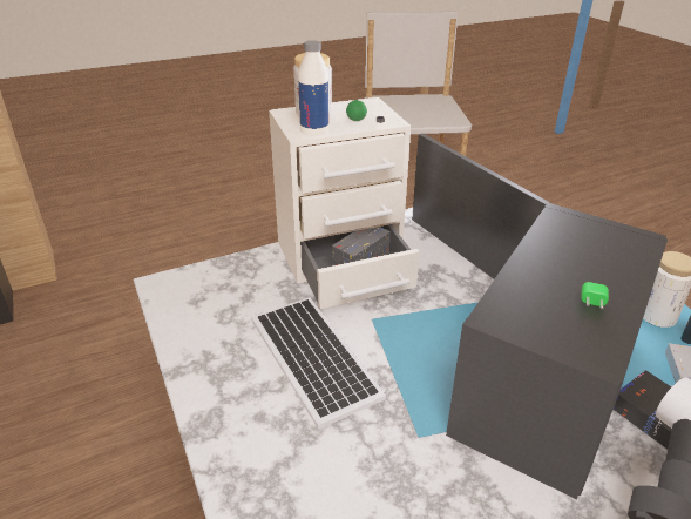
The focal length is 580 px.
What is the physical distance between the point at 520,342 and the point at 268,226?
2018mm

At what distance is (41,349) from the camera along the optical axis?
2.052m

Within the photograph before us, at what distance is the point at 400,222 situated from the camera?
1.288 meters

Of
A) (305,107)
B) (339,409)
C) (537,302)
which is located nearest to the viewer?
(537,302)

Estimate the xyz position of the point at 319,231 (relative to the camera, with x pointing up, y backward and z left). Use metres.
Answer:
(0.058, -1.214, 0.053)

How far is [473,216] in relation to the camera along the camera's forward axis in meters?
1.281

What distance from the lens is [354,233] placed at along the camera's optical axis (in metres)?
1.278

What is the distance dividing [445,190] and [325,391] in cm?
56.7

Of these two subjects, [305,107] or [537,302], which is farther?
[305,107]

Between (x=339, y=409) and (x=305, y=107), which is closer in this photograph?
(x=339, y=409)

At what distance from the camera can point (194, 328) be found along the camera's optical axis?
3.835ft

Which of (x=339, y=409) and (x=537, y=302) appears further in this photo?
(x=339, y=409)

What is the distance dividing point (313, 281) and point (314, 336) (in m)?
0.132

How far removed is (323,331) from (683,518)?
67.8 cm

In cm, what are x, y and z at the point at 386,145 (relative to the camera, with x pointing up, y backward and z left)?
(22.8, -115.1, -8.2)

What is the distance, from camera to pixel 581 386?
75.8cm

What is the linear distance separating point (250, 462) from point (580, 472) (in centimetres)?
48.7

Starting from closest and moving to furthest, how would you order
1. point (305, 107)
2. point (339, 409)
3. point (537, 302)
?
point (537, 302), point (339, 409), point (305, 107)

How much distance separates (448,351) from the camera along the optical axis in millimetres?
1112

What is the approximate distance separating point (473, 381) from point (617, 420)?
0.310 m

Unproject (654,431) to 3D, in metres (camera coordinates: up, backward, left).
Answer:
(-0.277, -0.942, -0.498)

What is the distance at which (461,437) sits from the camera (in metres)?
0.937

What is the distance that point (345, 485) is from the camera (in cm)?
88.8
